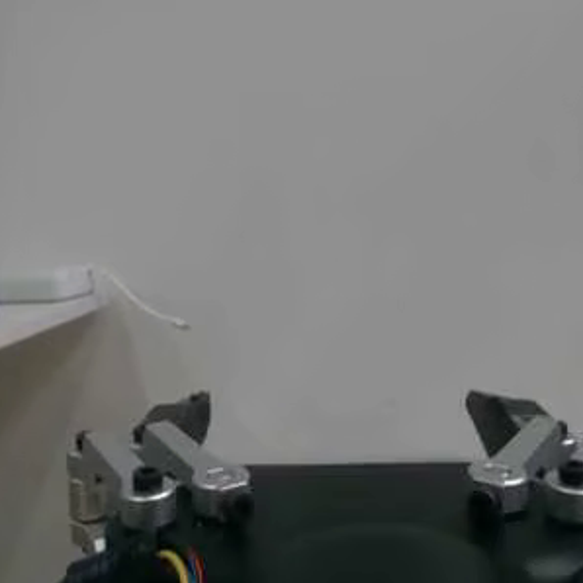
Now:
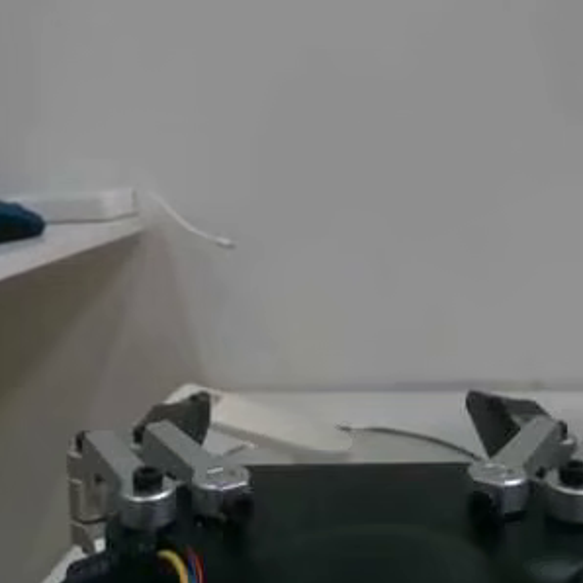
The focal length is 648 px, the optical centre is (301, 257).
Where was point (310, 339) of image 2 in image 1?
[268, 418]
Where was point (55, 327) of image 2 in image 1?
[7, 408]
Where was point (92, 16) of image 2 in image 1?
[51, 97]
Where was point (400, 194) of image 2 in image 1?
[356, 272]
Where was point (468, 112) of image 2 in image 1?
[421, 191]
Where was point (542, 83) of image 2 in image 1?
[492, 163]
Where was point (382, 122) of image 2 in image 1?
[337, 201]
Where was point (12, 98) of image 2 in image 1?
out of view
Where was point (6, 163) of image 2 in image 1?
out of view
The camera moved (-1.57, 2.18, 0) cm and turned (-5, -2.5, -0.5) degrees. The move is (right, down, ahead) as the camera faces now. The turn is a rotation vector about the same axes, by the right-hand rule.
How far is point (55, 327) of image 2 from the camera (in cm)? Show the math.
In image 1: (7, 408)
Lens distortion: small
Without the rotation = (7, 408) rotated by (5, 2.5, 0.5) degrees = (44, 345)
Parallax in y = 345 - 327 = 18 px
Pixels from centre = 345 - 257 = 88 px
Depth = (focal length * move down - pixels from centre * move ahead) / parallax = (648 * 2.18 - 88 * 0) / 18 = (1412.64 - 0) / 18 = 1412.64 / 18 = 78.5 cm
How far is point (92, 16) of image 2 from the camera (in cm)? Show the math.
In image 1: (51, 97)
Lens distortion: small
Without the rotation = (51, 97) rotated by (5, 2.5, 0.5) degrees = (79, 36)
Parallax in y = 36 - 16 = 20 px
Pixels from centre = 36 - 257 = -221 px
Depth = (focal length * move down - pixels from centre * move ahead) / parallax = (648 * 2.18 - (-221) * 0) / 20 = (1412.64 - 0) / 20 = 1412.64 / 20 = 70.6 cm
